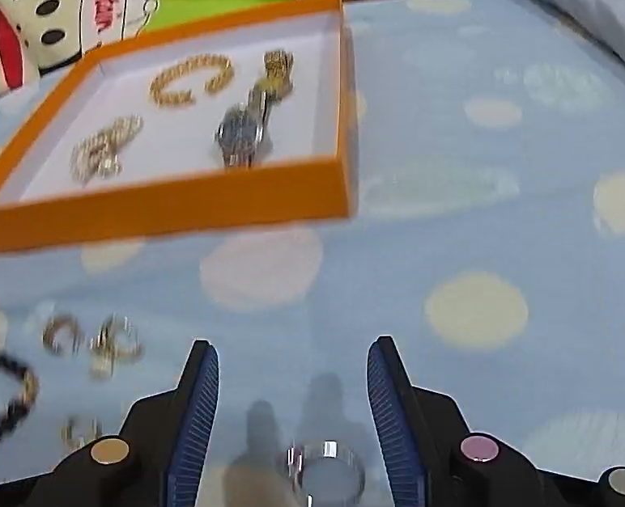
### Could you estimate how far the spot at pixel 120,347 is from the camera? A rough figure will do. Tell me briefly.
I'd say 18 centimetres.

### What's the distance between the spot at pixel 607,61 and the spot at pixel 325,214? A rough figure will do. Tell me briefly.
The distance is about 21 centimetres.

### i need the depth for the spot at pixel 325,214
A rough figure will do. Tell me briefly.
Approximately 21 centimetres.

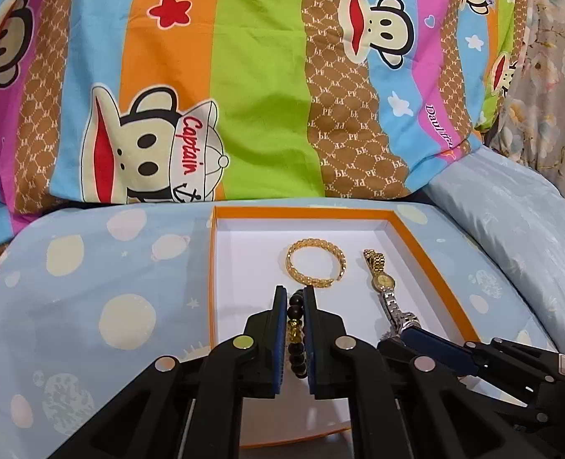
### Could you estimate how far the spot at pixel 365,137 is from the camera? A rough figure will do. Tell me briefly.
I'd say 40 centimetres.

### What's the distance between the spot at pixel 207,13 and the spot at pixel 181,224? A rough figure will do. Tell me briefly.
The distance is about 32 centimetres.

### i need the depth for the spot at pixel 207,13
A rough figure will do. Tell me briefly.
Approximately 27 centimetres.

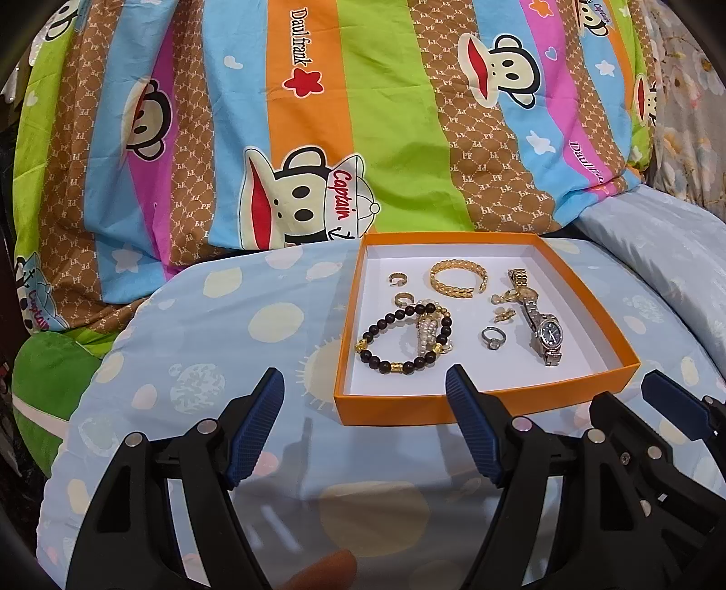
### Could you estimate how far the spot at pixel 152,353 is from the camera? A rough figure will do. Tell me briefly.
I'd say 21 centimetres.

### What's the distance between the spot at pixel 584,360 and the spot at pixel 484,438? A rough figure will do. Tell me briefly.
The distance is about 16 centimetres.

### i need the depth for the spot at pixel 326,57
A rough figure will do. Tell me briefly.
Approximately 36 centimetres.

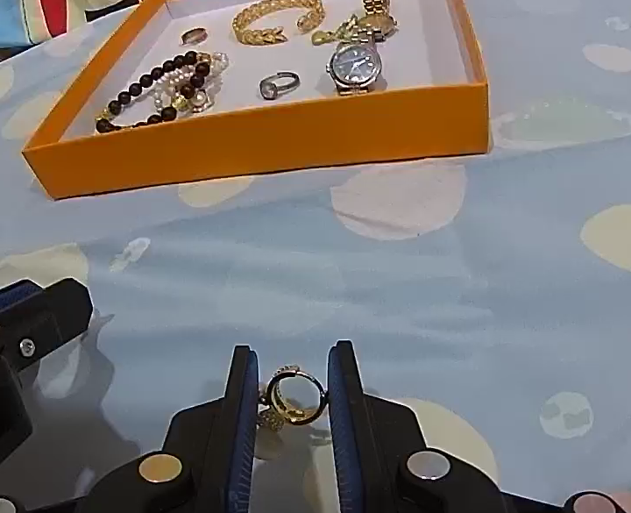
### Could you estimate how far the spot at pixel 445,252 is from the camera? A rough figure will do. Tell me briefly.
I'd say 17 centimetres.

### What's the distance between the spot at pixel 540,370 and the spot at pixel 445,252? A rough figure will do. Tell me briefly.
The distance is about 5 centimetres.

### i need the depth for the spot at pixel 540,370
A rough figure will do. Tell me briefly.
Approximately 14 centimetres.

